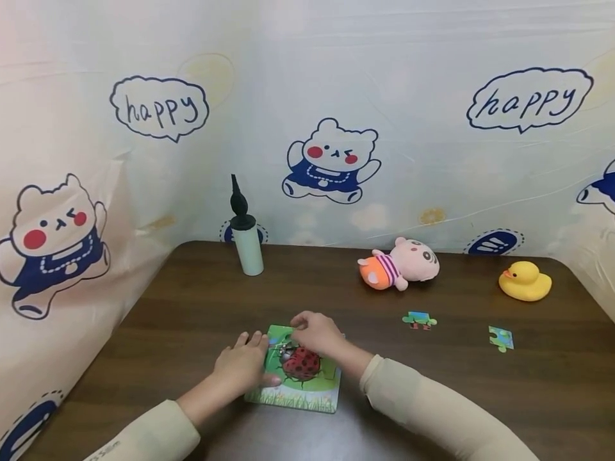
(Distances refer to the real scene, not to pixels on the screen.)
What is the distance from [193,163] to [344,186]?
31.4cm

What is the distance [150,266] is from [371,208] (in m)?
0.53

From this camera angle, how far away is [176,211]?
0.73 m

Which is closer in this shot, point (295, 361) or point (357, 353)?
point (357, 353)

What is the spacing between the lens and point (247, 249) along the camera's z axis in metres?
0.68

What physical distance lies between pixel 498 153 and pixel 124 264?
770 millimetres

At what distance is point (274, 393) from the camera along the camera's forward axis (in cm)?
49.8

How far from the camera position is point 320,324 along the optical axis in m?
0.48

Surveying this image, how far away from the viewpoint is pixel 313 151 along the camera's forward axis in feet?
1.93

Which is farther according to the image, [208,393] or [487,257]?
[487,257]

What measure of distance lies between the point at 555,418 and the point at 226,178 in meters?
0.76

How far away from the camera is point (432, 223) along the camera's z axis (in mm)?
686

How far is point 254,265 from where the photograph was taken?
71.7 centimetres

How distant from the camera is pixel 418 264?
644 mm

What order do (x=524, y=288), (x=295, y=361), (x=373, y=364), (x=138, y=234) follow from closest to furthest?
(x=373, y=364) → (x=295, y=361) → (x=524, y=288) → (x=138, y=234)

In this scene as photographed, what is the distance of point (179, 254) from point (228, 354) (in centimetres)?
42.8

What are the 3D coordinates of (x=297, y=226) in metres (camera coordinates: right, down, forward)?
(-0.025, -0.012, 0.765)

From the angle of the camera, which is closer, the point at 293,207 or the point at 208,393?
the point at 208,393

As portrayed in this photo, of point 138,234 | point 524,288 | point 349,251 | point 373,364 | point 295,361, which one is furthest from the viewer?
point 349,251

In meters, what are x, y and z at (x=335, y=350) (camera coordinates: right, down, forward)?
(0.040, 0.189, 0.427)

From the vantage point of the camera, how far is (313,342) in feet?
1.45

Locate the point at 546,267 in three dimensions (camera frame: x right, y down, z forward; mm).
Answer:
(613, 105, 719)

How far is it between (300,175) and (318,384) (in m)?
0.43
